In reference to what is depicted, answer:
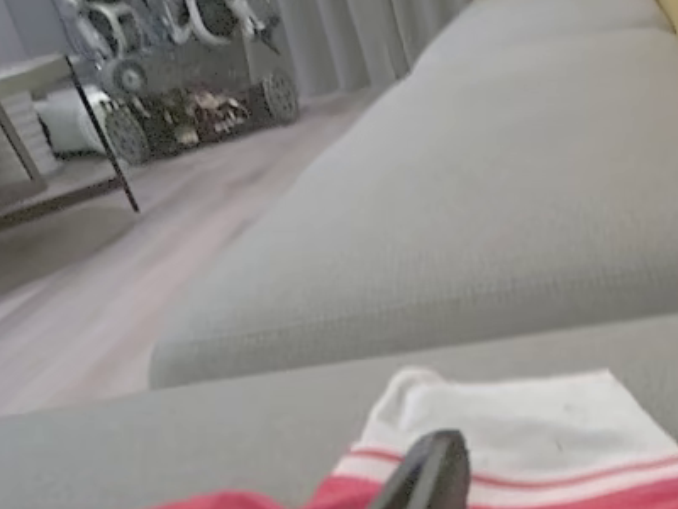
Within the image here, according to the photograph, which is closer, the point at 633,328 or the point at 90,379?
the point at 633,328

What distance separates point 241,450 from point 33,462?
14.3cm

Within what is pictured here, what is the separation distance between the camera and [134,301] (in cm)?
205.3

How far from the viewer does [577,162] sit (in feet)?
2.694

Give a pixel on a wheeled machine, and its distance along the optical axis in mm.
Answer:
(173, 46), 3688 mm

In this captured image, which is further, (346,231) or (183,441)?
(346,231)

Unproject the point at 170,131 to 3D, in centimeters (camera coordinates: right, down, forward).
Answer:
(-59.1, -44.4, 360.1)

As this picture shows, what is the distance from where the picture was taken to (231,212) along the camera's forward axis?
2.561m

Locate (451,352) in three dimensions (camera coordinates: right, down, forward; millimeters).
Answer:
(66, 58, 521)

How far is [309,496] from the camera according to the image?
38.8 centimetres

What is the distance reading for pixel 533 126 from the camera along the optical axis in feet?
3.187

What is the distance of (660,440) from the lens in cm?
31.6

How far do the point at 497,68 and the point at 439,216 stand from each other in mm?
648

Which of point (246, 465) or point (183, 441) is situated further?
point (183, 441)

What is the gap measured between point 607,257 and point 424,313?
0.508 feet

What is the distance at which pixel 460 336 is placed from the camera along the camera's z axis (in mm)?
680

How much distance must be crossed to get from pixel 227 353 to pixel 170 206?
2.113 m

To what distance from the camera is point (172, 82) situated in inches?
143.68
